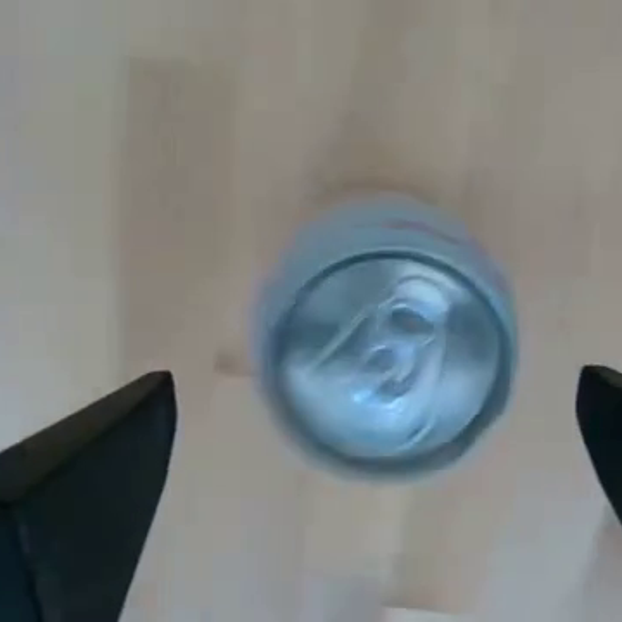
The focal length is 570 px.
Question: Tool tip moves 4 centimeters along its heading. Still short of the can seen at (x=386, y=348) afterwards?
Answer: no

